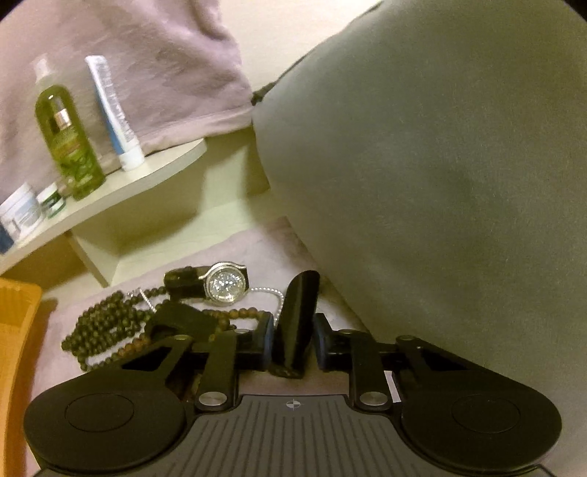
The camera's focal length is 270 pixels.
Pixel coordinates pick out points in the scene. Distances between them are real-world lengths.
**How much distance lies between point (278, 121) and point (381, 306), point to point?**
15.7 centimeters

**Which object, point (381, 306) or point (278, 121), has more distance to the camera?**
Point (278, 121)

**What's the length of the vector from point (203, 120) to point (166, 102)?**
4.9 centimeters

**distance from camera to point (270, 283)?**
21.8 centimeters

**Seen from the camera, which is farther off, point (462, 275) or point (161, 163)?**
Point (161, 163)

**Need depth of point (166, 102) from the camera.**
24.2 centimeters

